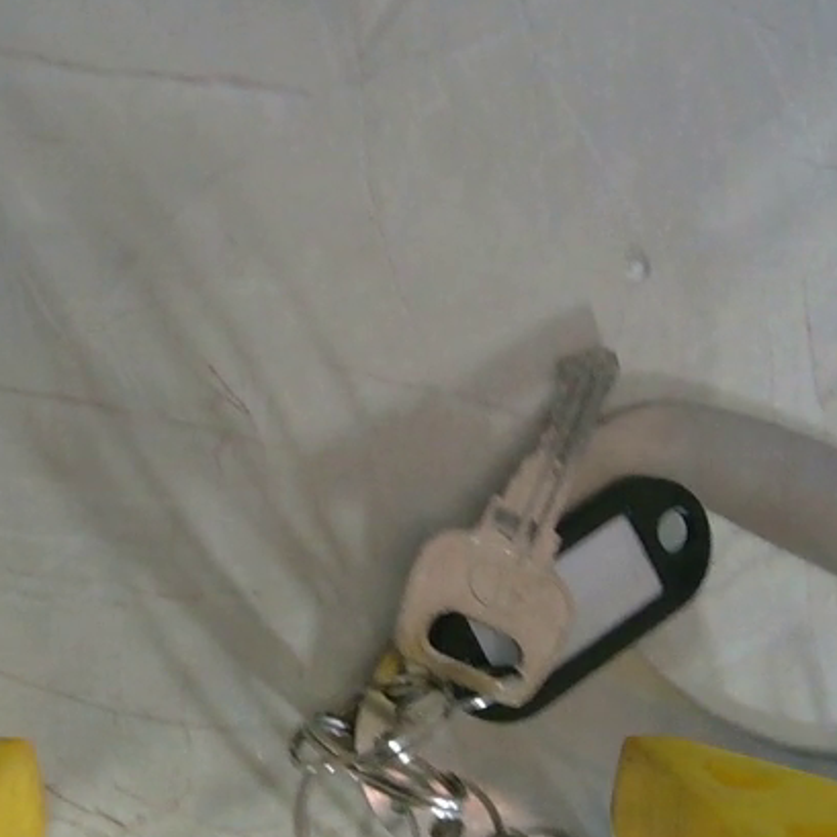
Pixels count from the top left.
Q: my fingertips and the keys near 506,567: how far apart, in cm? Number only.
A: 4.4
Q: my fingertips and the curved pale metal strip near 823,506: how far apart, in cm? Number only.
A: 10.0
